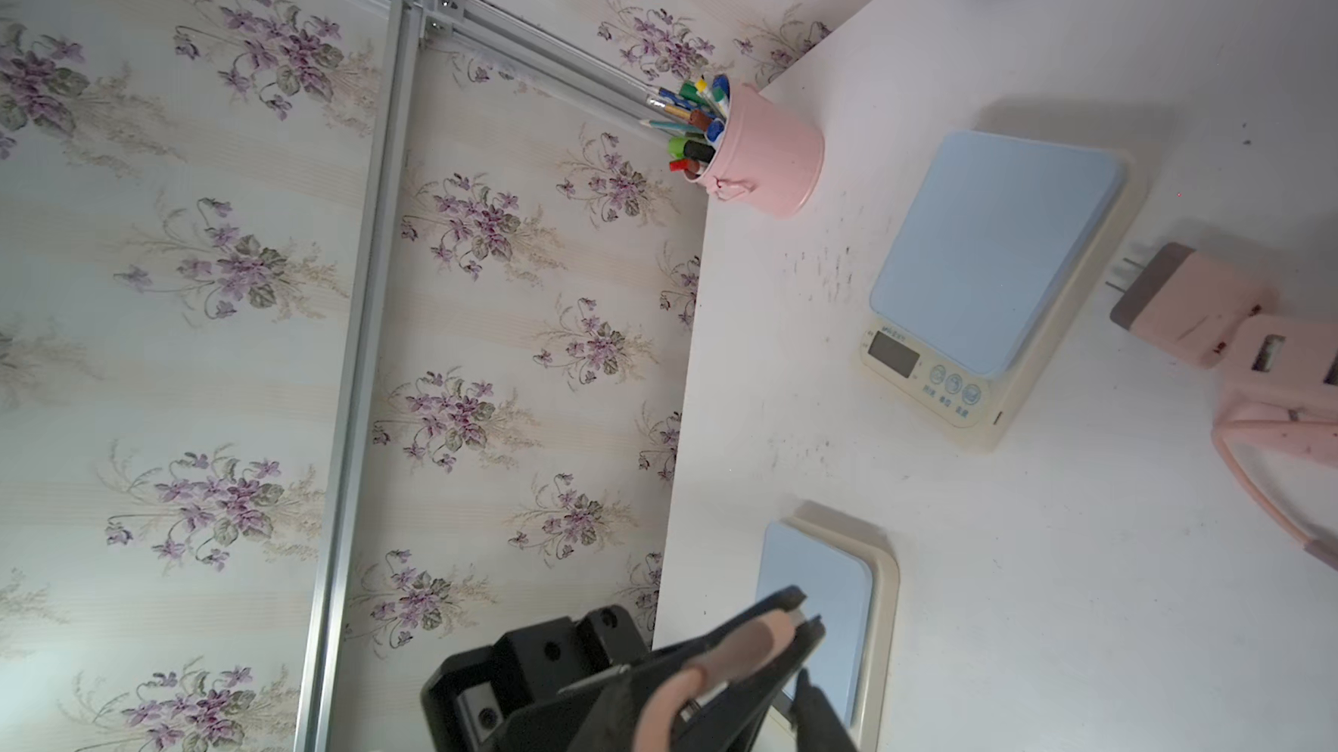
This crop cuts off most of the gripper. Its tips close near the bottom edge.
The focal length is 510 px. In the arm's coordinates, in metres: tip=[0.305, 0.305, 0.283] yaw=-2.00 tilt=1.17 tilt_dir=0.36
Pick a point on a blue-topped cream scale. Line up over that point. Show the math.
Blue-topped cream scale: pixel (1021, 213)
Where the gripper would land: (1226, 627)
Offset right in the image ≈ -0.042 m
Offset up in the image ≈ 0.215 m
Image right, in the arm's axes = (cos(yaw), sin(yaw)) = (cos(-2.00), sin(-2.00)) = (-0.416, -0.909)
Image up, in the arm's axes = (-sin(yaw), cos(yaw)) = (0.909, -0.416)
Move = offset right × image right + offset up × image up = -0.042 × (-0.416, -0.909) + 0.215 × (0.909, -0.416) = (0.213, -0.051) m
New position = tip + move = (0.305, 0.305) + (0.213, -0.051) = (0.518, 0.254) m
Distance to move = √(0.213² + (-0.051)²) = 0.219 m
Lined up already (within 0.02 m)? 0.219 ≥ 0.02, so no
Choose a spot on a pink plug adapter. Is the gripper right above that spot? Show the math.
Pink plug adapter: pixel (1187, 302)
Where the gripper would land: (1226, 627)
Offset right in the image ≈ 0.018 m, ignoring height (the point only appears left of the landing spot because of the viewpoint)
Offset up in the image ≈ 0.138 m
Image right, in the arm's axes = (cos(yaw), sin(yaw)) = (cos(-2.00), sin(-2.00)) = (-0.416, -0.909)
Image up, in the arm's axes = (-sin(yaw), cos(yaw)) = (0.909, -0.416)
Move = offset right × image right + offset up × image up = 0.018 × (-0.416, -0.909) + 0.138 × (0.909, -0.416) = (0.118, -0.074) m
New position = tip + move = (0.305, 0.305) + (0.118, -0.074) = (0.423, 0.231) m
Distance to move = √(0.118² + (-0.074)²) = 0.139 m
Lined up (within 0.02 m)? 0.139 ≥ 0.02, so no
